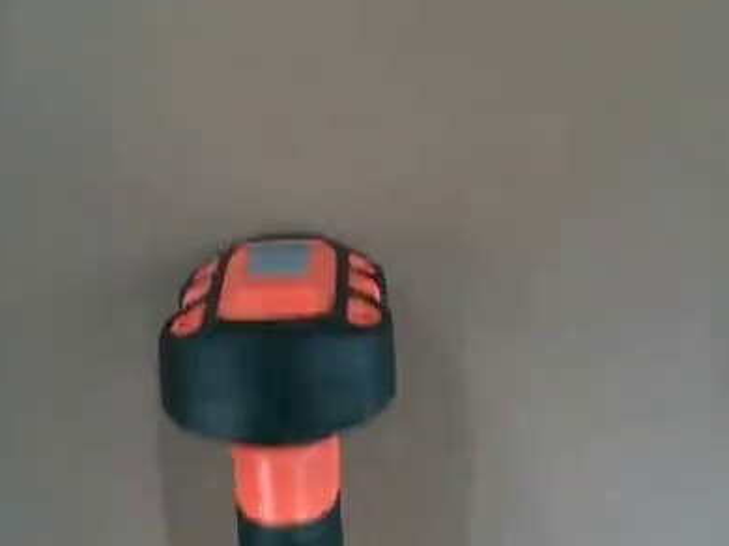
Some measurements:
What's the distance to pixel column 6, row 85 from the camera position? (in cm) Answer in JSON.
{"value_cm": 27.5}
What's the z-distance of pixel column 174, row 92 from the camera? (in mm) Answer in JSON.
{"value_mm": 278}
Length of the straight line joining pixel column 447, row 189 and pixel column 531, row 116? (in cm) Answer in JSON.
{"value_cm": 4.3}
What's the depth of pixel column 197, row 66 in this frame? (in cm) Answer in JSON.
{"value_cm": 27.9}
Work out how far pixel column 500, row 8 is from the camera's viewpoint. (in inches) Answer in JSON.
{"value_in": 11.3}
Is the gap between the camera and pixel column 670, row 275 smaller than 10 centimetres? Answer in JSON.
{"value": false}
